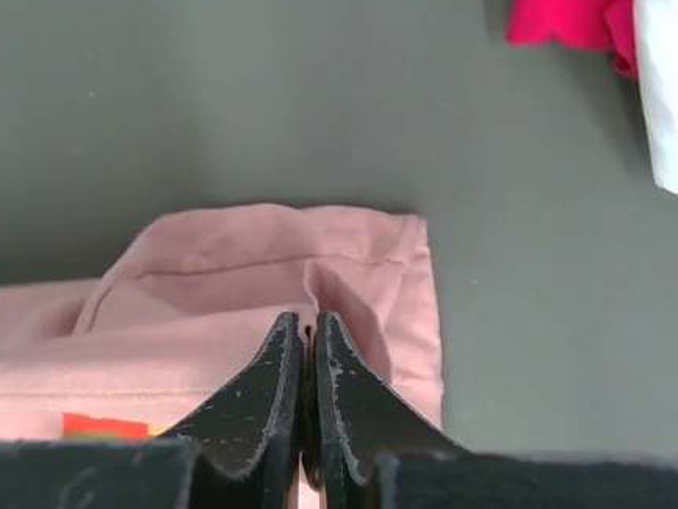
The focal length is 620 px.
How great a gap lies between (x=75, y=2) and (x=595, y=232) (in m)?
0.273

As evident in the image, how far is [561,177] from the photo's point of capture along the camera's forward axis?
0.998 feet

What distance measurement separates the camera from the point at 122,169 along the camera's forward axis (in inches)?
11.32

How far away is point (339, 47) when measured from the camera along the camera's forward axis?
0.944ft

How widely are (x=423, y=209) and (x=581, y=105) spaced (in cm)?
9.3

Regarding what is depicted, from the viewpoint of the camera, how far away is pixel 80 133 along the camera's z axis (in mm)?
284

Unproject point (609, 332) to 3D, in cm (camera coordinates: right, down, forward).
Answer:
(13.9, 4.0, 31.7)

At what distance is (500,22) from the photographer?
0.292 m

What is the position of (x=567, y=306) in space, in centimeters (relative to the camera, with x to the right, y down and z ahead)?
(11.6, 2.6, 31.3)

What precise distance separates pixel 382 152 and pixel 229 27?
93mm

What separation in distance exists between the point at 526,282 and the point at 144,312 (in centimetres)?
18.4

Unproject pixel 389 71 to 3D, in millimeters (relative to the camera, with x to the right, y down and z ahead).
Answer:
(24, -87, 291)

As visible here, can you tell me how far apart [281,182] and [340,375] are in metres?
0.202

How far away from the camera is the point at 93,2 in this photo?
27.6 centimetres

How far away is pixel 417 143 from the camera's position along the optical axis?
297 mm

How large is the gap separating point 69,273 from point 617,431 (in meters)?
0.290

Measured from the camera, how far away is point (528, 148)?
30.1 centimetres

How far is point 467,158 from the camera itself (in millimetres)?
299
